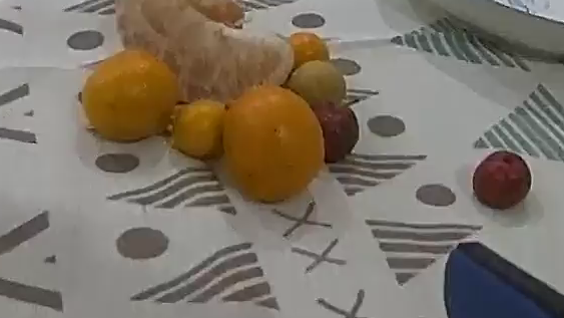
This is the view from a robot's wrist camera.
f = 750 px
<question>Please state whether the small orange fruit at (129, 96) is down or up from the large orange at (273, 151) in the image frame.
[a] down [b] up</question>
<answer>b</answer>
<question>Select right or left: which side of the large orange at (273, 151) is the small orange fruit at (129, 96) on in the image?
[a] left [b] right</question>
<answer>a</answer>
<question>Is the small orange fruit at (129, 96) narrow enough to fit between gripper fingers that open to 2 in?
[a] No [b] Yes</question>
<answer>b</answer>
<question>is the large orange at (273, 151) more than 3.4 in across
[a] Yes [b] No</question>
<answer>b</answer>
